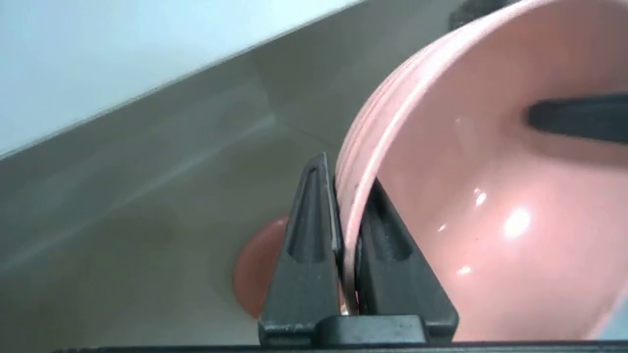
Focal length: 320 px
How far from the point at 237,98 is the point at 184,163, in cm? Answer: 17.1 cm
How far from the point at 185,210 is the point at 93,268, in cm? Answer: 14.2 cm
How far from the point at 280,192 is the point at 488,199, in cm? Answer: 37.4 cm
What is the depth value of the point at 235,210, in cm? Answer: 49.7 cm
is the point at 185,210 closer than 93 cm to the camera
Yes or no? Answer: Yes
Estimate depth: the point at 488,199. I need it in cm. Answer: 16.7 cm
